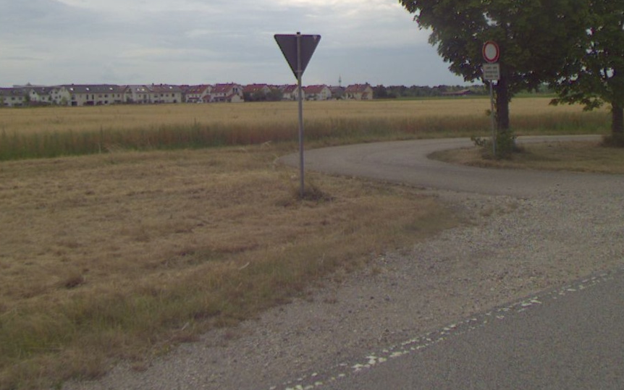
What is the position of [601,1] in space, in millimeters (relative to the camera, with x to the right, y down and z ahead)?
(9943, -6430, 24600)

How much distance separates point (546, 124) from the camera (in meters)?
33.8

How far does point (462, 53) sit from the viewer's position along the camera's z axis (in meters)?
22.0

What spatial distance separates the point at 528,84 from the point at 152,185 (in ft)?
44.4

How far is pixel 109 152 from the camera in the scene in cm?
2131

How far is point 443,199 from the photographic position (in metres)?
12.5

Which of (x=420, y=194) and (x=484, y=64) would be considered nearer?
(x=420, y=194)

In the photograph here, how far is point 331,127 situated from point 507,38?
12804 mm

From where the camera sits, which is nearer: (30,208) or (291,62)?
(30,208)

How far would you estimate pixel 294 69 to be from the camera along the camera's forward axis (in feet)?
38.8

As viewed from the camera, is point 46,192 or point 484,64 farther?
point 484,64

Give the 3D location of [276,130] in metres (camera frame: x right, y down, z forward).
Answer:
(-1.47, -2.53, 29.15)

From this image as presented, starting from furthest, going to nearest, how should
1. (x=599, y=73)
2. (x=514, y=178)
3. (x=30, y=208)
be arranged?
1. (x=599, y=73)
2. (x=514, y=178)
3. (x=30, y=208)

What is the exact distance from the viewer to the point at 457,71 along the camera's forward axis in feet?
73.8

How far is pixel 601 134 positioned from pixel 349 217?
24.3m

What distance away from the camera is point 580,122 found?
3578 centimetres

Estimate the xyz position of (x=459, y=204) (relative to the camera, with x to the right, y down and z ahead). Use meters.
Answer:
(2.35, 0.13, 11.76)

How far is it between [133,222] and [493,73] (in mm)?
13054

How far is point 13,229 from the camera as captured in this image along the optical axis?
9.18 m

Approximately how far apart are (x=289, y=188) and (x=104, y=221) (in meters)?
3.56

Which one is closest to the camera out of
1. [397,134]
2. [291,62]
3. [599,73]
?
[291,62]

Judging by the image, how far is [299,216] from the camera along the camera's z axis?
10077 mm

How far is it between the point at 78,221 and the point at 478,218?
5.51 meters
